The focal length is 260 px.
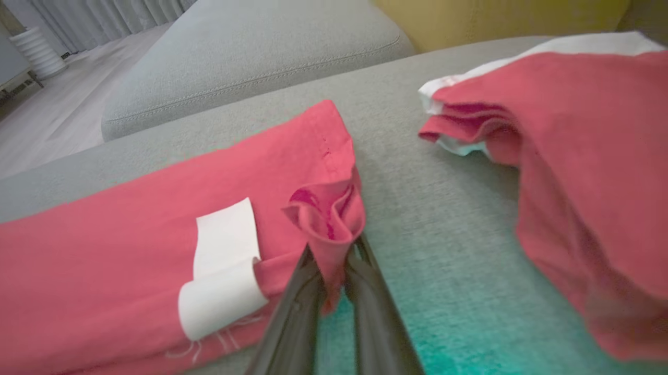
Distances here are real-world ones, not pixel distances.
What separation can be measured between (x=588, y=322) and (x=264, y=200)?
0.426 ft

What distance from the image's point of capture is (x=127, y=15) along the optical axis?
2532 mm

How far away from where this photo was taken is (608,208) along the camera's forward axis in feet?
0.220

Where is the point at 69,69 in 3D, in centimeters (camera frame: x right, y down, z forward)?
(-244.8, -129.0, 222.8)

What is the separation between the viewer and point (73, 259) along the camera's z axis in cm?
12.2

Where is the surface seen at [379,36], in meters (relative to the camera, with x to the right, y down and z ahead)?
(0.070, -0.267, 0.394)

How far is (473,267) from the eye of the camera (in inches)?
3.90

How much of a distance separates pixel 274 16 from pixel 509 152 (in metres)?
0.533

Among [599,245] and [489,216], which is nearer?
[599,245]

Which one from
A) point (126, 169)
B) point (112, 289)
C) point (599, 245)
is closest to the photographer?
point (599, 245)

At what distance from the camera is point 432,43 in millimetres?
431

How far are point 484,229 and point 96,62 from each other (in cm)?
320.7

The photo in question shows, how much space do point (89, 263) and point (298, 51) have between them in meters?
0.379

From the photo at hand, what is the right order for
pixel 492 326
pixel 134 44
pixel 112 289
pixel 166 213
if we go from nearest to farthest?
pixel 492 326 → pixel 112 289 → pixel 166 213 → pixel 134 44

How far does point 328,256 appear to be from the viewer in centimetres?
8.0

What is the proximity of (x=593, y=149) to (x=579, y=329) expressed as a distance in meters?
0.058

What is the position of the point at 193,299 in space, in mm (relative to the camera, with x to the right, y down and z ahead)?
(-47, 31, 86)

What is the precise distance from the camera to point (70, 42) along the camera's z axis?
2566 mm

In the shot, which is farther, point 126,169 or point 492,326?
point 126,169

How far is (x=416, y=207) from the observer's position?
12.1cm

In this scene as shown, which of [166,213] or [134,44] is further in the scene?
[134,44]

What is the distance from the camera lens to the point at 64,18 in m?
2.419

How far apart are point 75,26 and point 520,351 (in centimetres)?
414.9
